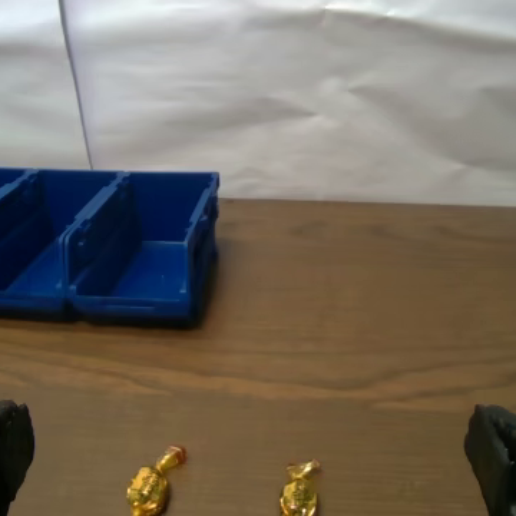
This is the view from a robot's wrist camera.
Q: If the gold-wrapped candy at pixel <149, 489> were pushed a little toward the left edge of the frame, would it get farther from the centre?
A: yes
Q: If a hook dragged the blue three-part tray at pixel <16, 241> horizontally until it lined up with the picture's centre, would it move right or left?
A: right
